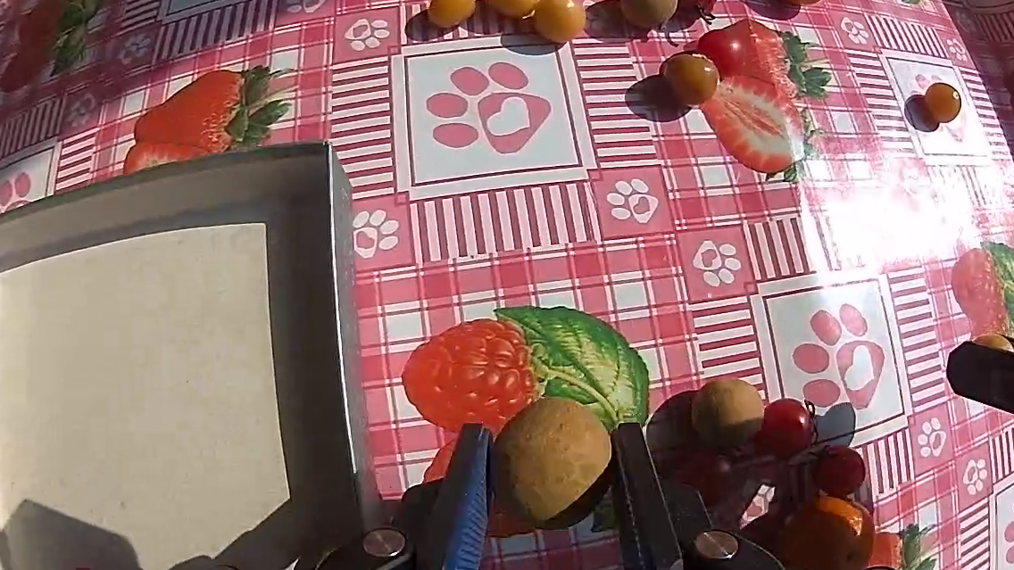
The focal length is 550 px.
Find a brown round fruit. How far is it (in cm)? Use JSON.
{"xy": [552, 463], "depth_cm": 10.7}
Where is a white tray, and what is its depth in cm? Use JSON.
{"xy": [334, 314], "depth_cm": 15.3}
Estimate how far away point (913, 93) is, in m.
0.249
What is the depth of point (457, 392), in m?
0.189
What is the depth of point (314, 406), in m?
0.179
